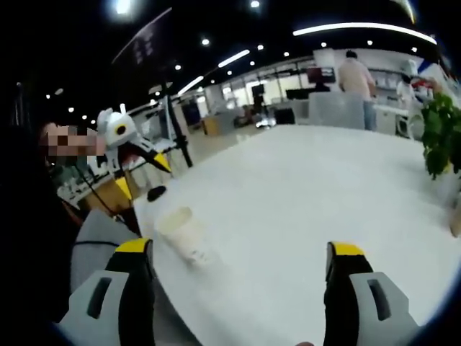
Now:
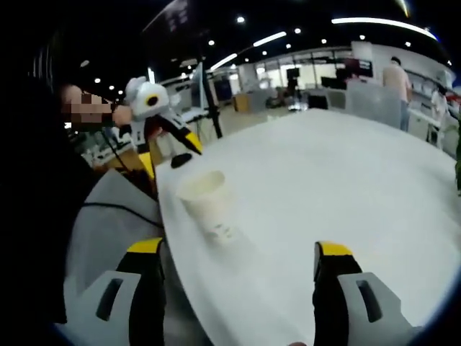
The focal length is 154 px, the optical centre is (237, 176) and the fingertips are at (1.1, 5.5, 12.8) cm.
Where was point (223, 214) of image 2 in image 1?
[197, 241]
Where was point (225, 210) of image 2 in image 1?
[199, 237]
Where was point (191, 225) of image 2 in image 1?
[173, 253]
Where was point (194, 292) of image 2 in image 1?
[183, 306]
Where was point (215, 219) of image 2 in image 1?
[190, 247]
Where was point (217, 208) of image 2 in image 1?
[191, 237]
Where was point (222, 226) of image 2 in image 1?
[198, 252]
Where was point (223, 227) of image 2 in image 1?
[198, 253]
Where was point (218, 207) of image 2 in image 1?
[192, 236]
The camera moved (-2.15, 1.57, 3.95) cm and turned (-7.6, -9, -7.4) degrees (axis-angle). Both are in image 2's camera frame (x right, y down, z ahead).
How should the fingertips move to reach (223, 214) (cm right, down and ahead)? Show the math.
Same point in image 1: (197, 241)
Lens distortion: small
Without the rotation = (197, 241) rotated by (7.6, 9, 7.4) degrees = (217, 213)
Shift in x = 217 − 223 = -6 px, too small to triangulate
Depth ≈ 20.4 cm
Right of the camera ≈ -2.0 cm
Down from the camera ≈ 5.2 cm
From the fingertips = (right, down, depth) − fingertips = (-2.0, 5.2, 20.4) − (1.1, 5.5, 12.8) = (-3.1, -0.3, 7.6) cm
Between the fingers? no
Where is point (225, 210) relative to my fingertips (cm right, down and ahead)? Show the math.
Same point in image 1: (199, 237)
Lens distortion: small
Without the rotation = (199, 237) rotated by (7.6, 9, 7.4) degrees = (219, 210)
Shift in x = 219 − 225 = -6 px, too small to triangulate
Depth ≈ 20.4 cm
Right of the camera = (x − centre x) × depth / focal length = (225 − 237) × 20.4 / 154 = -1.6 cm
Down from the camera = (y − centre y) × depth / focal length = (210 − 176) × 20.4 / 154 = 4.5 cm
From the fingertips = (right, down, depth) − fingertips = (-1.6, 4.5, 20.4) − (1.1, 5.5, 12.8) = (-2.7, -1.0, 7.6) cm
Between the fingers? no
